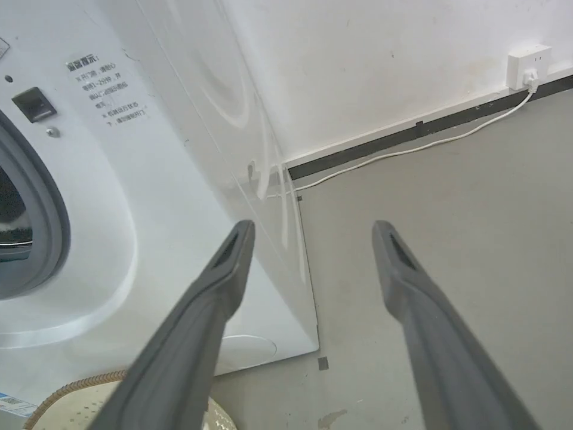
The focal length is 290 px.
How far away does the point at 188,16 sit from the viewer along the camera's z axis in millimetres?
343

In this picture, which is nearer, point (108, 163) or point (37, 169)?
point (108, 163)

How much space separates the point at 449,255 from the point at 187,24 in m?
0.559

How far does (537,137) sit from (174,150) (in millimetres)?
848

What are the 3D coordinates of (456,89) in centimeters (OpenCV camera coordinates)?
(45.6, -33.7, 74.1)

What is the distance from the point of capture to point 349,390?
0.446 metres

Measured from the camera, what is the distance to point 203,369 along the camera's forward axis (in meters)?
0.066

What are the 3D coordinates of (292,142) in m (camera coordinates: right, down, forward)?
(0.019, -0.207, 0.832)

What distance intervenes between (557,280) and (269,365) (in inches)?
19.95

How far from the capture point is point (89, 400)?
46.0 centimetres

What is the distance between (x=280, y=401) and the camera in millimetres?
473

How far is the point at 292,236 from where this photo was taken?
55.6 centimetres

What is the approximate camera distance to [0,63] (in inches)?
8.12

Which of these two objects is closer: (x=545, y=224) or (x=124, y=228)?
(x=124, y=228)

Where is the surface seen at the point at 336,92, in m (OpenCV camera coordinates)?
(0.129, -0.319, 0.746)

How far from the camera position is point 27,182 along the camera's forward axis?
0.265 metres

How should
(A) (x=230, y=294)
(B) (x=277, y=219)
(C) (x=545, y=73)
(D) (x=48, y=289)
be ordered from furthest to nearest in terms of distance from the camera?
1. (C) (x=545, y=73)
2. (B) (x=277, y=219)
3. (D) (x=48, y=289)
4. (A) (x=230, y=294)

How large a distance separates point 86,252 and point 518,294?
0.618 m

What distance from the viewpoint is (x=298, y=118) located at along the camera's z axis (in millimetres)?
789

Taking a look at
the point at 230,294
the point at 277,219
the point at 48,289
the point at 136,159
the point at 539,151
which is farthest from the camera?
the point at 539,151

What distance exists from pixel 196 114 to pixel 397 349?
450 millimetres

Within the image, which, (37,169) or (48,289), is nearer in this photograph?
(37,169)

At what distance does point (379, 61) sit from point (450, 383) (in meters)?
0.787
